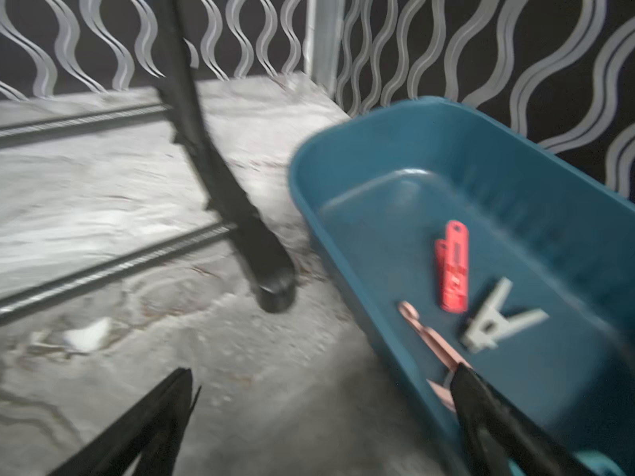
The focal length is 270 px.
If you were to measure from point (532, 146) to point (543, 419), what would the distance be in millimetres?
163

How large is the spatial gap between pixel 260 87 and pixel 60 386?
39.8 centimetres

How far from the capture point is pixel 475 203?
227mm

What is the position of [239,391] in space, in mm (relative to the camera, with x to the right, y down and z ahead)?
(-43, 79, 150)

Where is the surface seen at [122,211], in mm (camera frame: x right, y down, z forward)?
(-161, -20, 224)

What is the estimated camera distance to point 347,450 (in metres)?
0.137

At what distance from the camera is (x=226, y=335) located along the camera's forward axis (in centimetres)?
16.8

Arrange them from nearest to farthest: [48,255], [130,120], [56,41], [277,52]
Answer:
[48,255] < [130,120] < [56,41] < [277,52]

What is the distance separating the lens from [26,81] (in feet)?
1.166

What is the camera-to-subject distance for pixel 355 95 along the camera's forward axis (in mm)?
389

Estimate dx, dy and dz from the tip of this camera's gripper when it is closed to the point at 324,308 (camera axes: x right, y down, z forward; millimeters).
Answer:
(1, -4, 88)

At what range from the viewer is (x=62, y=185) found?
0.237m

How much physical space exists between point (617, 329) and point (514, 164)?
12.0 cm

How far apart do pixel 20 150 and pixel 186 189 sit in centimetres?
17.0

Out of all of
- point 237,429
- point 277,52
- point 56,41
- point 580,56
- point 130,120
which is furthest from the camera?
point 277,52

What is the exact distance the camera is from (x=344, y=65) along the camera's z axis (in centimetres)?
39.0

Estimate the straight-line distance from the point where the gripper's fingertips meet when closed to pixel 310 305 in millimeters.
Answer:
89

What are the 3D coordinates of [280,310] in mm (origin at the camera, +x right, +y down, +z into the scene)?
(-24, 44, 177)

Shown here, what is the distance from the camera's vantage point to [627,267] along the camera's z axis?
156 millimetres

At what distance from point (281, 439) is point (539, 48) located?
0.292m

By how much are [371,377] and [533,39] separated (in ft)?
0.820

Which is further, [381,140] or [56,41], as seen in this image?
[56,41]

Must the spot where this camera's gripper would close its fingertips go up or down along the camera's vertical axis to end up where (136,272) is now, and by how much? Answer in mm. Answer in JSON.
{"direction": "up", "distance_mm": 27}

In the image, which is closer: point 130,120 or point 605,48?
point 605,48

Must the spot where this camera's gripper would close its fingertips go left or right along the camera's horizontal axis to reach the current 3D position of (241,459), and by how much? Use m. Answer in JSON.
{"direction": "left", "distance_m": 0.040}

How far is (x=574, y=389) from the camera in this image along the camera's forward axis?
0.156 metres

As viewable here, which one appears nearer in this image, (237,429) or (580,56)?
(237,429)
